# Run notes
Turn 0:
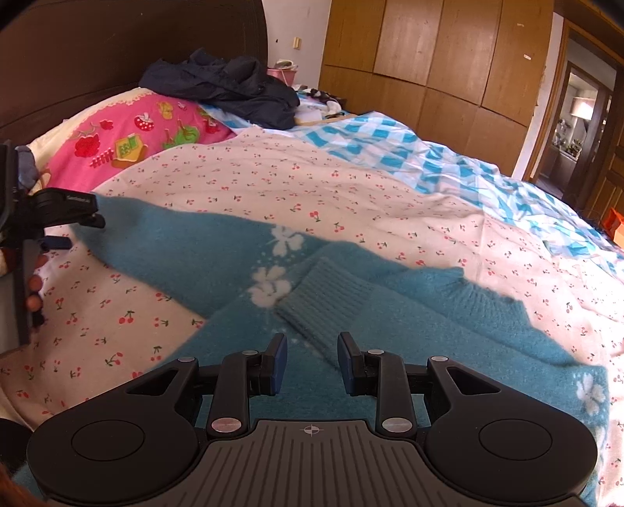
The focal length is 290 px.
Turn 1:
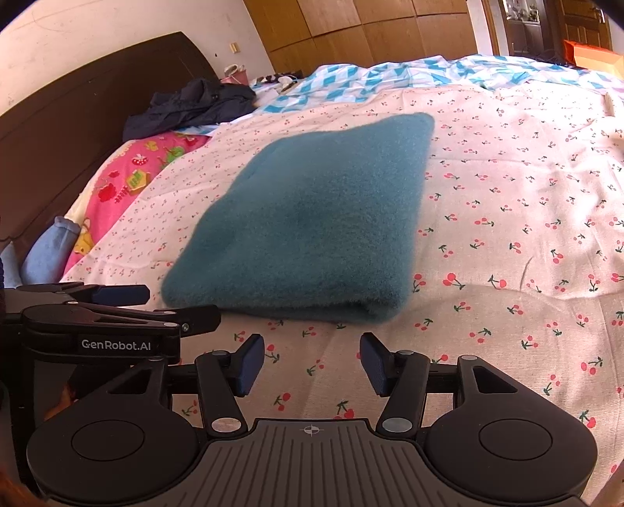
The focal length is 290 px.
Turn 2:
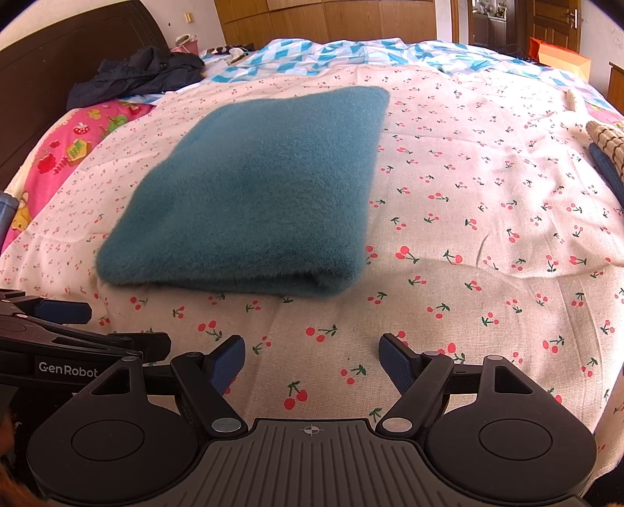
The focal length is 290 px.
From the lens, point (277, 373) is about 0.160 metres away.
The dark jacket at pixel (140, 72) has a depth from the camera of 0.601 metres.
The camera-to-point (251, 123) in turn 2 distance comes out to 0.245 metres.
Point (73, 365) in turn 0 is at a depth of 0.168 metres.
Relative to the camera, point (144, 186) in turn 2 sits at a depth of 0.220 metres.
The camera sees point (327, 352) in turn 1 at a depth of 0.192 metres.
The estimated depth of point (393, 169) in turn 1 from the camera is 0.216 metres.
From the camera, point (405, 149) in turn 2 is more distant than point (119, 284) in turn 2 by 0.077 metres.
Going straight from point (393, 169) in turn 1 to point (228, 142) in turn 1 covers 0.550 metres.
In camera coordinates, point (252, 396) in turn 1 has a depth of 0.187 metres.
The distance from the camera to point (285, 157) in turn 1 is 0.302 metres.
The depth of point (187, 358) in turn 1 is 0.224 metres.
